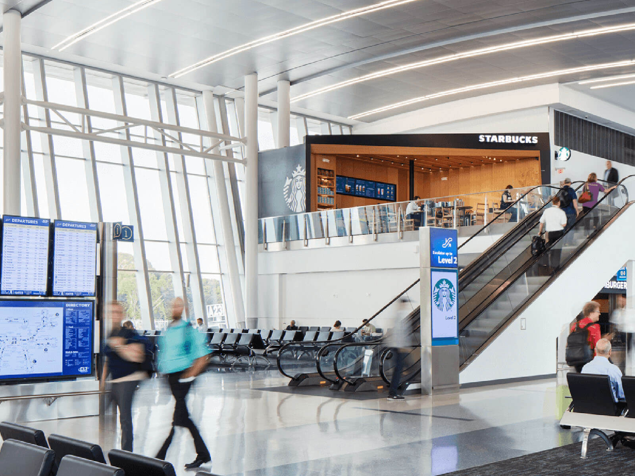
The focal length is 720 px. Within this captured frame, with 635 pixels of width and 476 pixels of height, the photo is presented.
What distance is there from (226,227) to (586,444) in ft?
59.4

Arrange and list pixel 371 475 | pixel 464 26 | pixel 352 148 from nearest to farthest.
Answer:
pixel 371 475, pixel 464 26, pixel 352 148

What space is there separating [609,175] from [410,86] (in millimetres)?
8444

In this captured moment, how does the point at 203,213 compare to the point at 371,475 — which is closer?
the point at 371,475

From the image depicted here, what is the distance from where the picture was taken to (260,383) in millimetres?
13003

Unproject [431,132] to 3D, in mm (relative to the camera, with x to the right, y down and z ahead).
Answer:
(4318, -4003, 27491)

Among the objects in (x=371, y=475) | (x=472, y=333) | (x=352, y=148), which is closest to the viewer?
(x=371, y=475)

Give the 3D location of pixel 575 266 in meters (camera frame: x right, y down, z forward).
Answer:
(4.91, 0.54, 13.77)

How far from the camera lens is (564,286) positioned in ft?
44.3

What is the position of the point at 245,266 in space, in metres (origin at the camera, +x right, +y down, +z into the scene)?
(-2.24, 0.89, 22.63)

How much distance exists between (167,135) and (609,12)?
1204 centimetres

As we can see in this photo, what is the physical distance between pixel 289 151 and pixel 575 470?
17.5 meters

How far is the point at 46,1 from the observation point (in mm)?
16672

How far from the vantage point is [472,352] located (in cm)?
1195

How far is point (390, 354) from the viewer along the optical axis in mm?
11717

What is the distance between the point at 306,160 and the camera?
22092 millimetres

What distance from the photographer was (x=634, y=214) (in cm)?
1534

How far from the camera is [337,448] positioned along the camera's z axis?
687cm

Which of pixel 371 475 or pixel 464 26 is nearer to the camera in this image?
pixel 371 475

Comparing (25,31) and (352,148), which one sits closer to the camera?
(25,31)

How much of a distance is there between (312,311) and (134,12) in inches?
390

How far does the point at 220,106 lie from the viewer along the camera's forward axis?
25249 mm

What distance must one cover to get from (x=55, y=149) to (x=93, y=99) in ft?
9.02
